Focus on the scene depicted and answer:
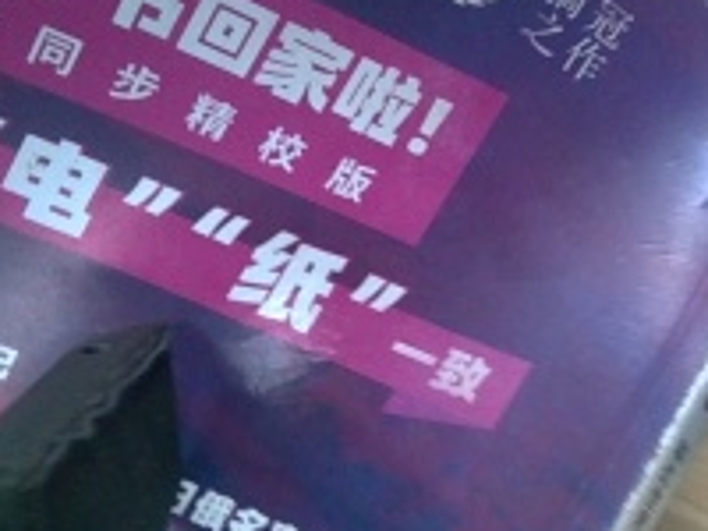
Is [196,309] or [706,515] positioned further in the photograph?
[706,515]

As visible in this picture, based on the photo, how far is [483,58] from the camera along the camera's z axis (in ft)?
0.33

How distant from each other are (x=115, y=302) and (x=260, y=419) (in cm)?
2.2

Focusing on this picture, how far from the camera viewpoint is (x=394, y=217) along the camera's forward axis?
10.0cm

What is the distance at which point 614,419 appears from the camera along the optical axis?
0.304 feet

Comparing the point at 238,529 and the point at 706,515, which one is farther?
the point at 706,515

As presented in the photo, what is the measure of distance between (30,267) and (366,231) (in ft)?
0.13

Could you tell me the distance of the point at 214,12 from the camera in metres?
0.09

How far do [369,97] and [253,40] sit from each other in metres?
0.02

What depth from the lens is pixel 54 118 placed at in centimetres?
8.9

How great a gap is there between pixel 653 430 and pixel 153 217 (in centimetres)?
6.5

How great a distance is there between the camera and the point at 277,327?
9.7 cm

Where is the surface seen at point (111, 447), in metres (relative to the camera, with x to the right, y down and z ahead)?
(-0.022, 0.016, 0.069)

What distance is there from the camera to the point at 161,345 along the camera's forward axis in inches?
3.21

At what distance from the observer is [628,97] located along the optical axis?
10.4cm

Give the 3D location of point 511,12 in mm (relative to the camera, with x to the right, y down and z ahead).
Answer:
(20, -32, 99)

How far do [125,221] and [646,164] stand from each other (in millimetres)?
68

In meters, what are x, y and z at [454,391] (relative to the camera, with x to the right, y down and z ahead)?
(0.013, 0.016, 0.098)

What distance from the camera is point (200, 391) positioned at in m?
0.09

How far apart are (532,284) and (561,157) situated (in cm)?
1.8
